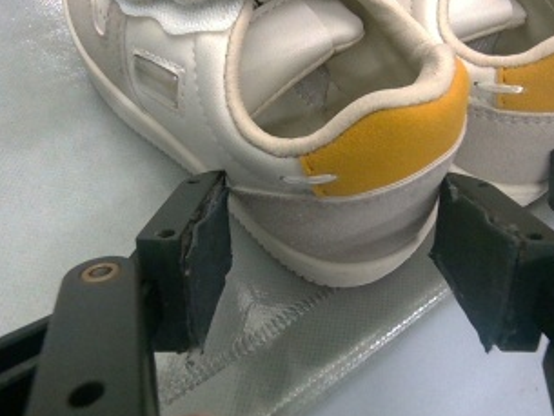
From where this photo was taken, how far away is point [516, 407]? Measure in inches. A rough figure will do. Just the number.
5

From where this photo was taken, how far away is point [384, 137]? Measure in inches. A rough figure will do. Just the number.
3

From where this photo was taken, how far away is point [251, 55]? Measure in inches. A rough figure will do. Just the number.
3

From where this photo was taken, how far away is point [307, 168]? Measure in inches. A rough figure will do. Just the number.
3

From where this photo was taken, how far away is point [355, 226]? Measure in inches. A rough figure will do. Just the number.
4

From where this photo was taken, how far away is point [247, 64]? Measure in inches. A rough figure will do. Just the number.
3

